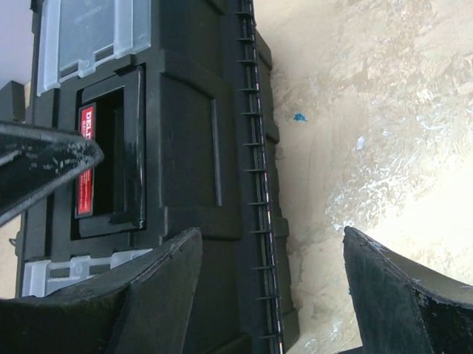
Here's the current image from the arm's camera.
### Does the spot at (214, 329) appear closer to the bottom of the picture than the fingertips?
Yes

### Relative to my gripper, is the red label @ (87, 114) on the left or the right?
Left

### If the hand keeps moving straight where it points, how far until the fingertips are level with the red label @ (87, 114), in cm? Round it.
13 centimetres

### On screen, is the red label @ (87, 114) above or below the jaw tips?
Above

